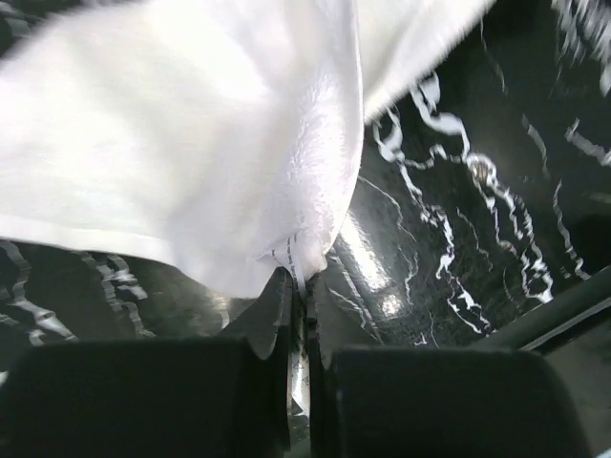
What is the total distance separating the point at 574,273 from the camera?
0.306 m

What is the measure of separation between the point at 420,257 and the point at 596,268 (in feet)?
0.503

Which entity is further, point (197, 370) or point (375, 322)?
point (375, 322)

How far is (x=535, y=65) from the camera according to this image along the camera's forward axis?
273 millimetres

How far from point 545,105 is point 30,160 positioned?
37.2 cm

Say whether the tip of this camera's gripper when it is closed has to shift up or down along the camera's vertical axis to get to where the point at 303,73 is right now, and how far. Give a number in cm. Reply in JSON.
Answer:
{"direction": "up", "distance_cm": 12.2}

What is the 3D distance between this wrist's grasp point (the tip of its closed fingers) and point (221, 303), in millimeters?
154

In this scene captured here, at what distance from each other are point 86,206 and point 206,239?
87mm

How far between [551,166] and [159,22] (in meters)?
0.302

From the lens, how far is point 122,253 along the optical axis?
270mm

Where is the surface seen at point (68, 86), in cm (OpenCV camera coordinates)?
(-15.8, -9.7, 24.3)

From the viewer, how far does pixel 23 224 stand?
0.850 ft

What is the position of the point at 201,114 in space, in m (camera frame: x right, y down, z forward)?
(-0.072, -0.080, 0.253)

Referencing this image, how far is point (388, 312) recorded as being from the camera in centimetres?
29.8

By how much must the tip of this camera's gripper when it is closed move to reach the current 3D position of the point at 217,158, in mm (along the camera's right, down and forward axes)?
(-61, -71, 110)

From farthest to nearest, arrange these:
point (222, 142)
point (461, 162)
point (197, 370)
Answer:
point (461, 162) > point (222, 142) > point (197, 370)

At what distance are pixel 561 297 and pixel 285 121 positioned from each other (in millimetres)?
268

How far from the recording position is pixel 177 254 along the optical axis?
0.273 meters

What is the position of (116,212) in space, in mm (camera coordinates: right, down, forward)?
(-136, -15, 265)

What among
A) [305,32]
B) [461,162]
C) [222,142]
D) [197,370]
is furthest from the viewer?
[461,162]

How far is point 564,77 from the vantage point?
0.908 ft

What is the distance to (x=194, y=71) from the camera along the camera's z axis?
245mm

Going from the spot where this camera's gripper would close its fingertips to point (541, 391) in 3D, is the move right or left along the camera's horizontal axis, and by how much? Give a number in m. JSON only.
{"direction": "right", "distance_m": 0.022}

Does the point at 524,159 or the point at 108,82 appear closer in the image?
the point at 108,82

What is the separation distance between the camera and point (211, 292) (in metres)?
0.283

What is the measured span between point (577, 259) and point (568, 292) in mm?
29

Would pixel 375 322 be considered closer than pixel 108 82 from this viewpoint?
No
